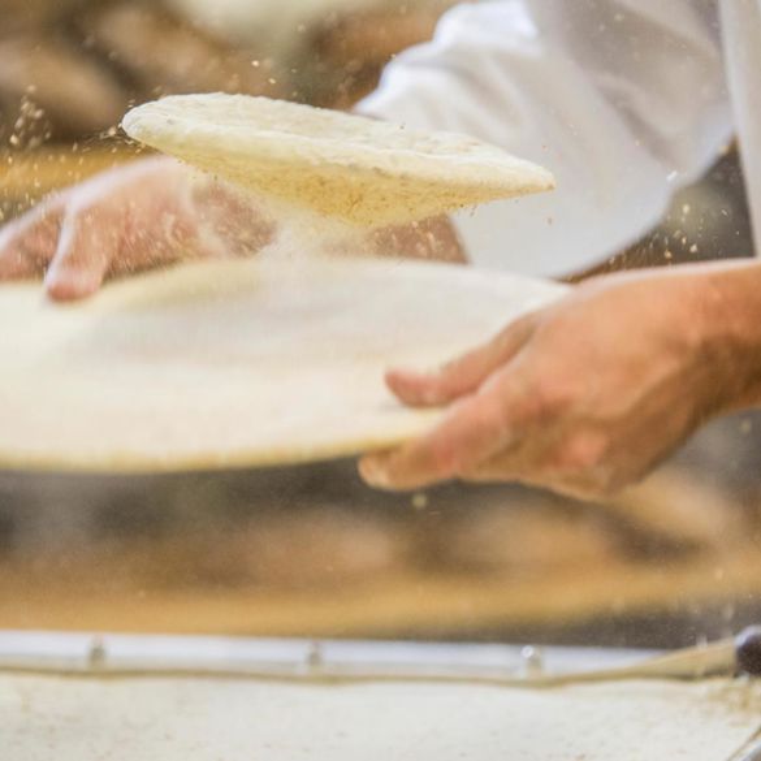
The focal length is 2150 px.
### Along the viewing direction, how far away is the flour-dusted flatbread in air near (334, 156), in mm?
999

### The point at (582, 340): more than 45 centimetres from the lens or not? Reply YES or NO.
YES.

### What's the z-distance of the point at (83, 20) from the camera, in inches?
42.9

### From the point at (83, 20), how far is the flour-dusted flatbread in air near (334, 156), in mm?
176

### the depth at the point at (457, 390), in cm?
104.6

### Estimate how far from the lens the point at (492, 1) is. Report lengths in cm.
112.6

